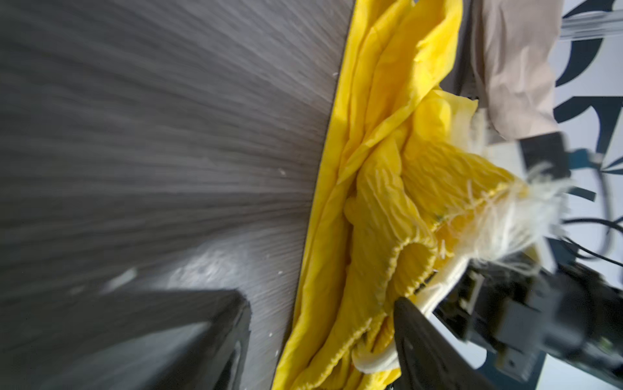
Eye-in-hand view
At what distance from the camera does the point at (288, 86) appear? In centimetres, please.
around 8.9 centimetres
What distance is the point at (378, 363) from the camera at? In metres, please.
around 0.117 metres
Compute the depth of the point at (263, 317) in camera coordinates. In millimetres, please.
around 108 millimetres
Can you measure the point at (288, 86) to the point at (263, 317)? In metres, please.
around 0.102 metres
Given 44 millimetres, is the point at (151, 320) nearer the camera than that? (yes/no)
no
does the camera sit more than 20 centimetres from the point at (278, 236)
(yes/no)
no
